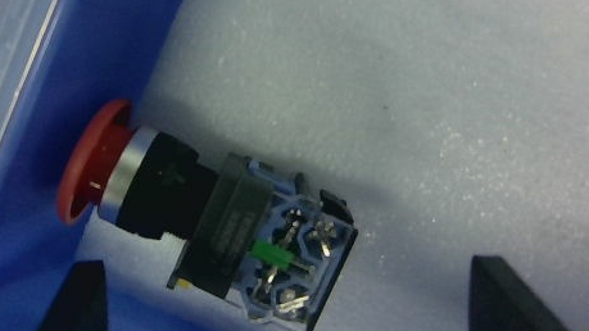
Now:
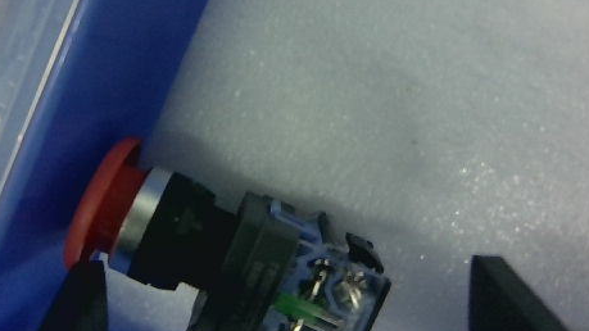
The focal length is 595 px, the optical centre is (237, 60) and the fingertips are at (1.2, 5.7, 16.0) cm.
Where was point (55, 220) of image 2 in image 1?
[48, 174]
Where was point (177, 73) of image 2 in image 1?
[165, 41]
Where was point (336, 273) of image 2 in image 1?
[308, 222]
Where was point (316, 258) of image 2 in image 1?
[289, 208]
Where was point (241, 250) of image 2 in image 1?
[220, 201]
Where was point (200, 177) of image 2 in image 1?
[185, 138]
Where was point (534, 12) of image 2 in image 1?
out of view
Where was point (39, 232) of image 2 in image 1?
[33, 185]
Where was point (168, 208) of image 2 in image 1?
[153, 163]
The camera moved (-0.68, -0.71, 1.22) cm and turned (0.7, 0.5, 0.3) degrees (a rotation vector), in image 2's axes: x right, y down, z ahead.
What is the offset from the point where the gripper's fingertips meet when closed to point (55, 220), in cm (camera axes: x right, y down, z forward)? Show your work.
Match in image 1: (48, 174)
Lens distortion: small
With the camera's turn undone = (48, 174) rotated by (-0.7, -0.5, -0.3) degrees = (42, 183)
Shift in y = 183 - 220 = -37 px
Pixels from centre = 183 - 60 = 123 px
Depth = (focal length × move down - pixels from centre × move ahead) / shift = (595 × (-0.71) - 123 × 1.22) / (-37) = (-422.45 - 150.06) / (-37) = -572.51 / (-37) = 15.5 cm
Right of the camera = (x - centre x) × depth / focal length = (55 - 237) × 15.5 / 595 = -4.7 cm
Down from the camera = (y - centre y) × depth / focal length = (220 - 60) × 15.5 / 595 = 4.2 cm
From the fingertips = (right, down, depth) - fingertips = (-4.7, 4.2, 15.5) - (1.2, 5.7, 16.0) = (-5.9, -1.5, -0.5) cm
If I closed now, would that point be between the fingertips? no
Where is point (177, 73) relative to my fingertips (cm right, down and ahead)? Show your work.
Match in image 1: (165, 41)
Lens distortion: small
With the camera's turn undone = (165, 41) rotated by (-0.7, -0.5, -0.3) degrees = (160, 49)
Shift in y = 49 - 73 = -24 px
Pixels from centre = 49 - 60 = -11 px
Depth = (focal length × move down - pixels from centre × move ahead) / shift = (595 × (-0.71) - (-11) × 1.22) / (-24) = (-422.45 - (-13.42)) / (-24) = -409.03 / (-24) = 17.0 cm
Right of the camera = (x - centre x) × depth / focal length = (177 - 237) × 17.0 / 595 = -1.7 cm
Down from the camera = (y - centre y) × depth / focal length = (73 - 60) × 17.0 / 595 = 0.4 cm
From the fingertips = (right, down, depth) - fingertips = (-1.7, 0.4, 17.0) - (1.2, 5.7, 16.0) = (-2.9, -5.3, 1.0) cm
If I closed now, would that point be between the fingertips? no
